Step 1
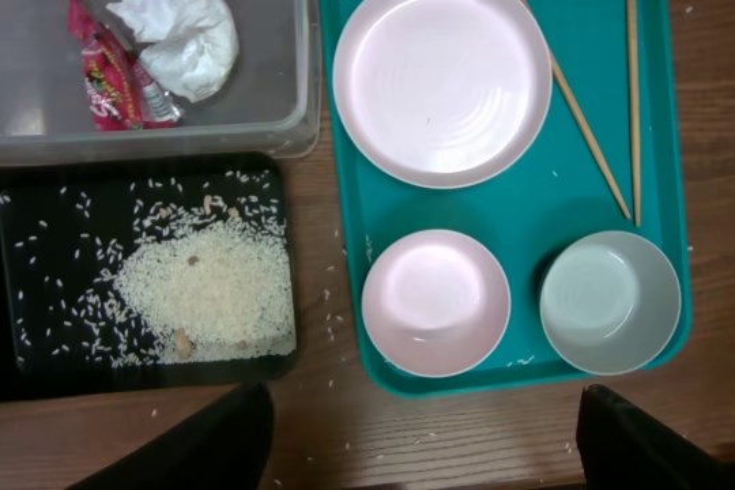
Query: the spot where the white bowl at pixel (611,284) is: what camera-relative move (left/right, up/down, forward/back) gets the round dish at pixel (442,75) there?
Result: 0.156 metres right / 0.187 metres down / 0.017 metres forward
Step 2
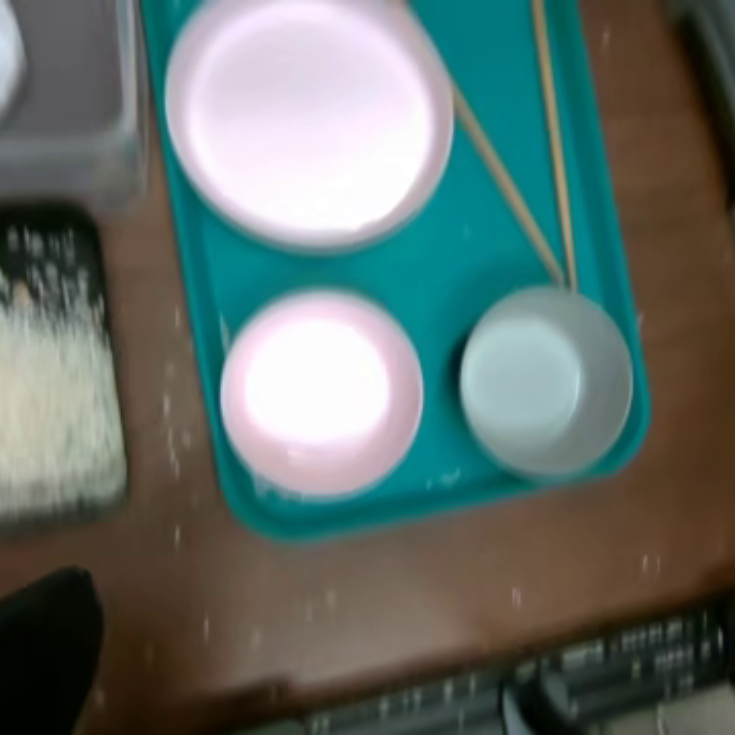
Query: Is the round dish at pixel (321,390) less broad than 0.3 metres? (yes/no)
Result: Yes
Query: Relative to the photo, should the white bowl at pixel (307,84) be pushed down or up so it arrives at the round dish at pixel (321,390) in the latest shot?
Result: Down
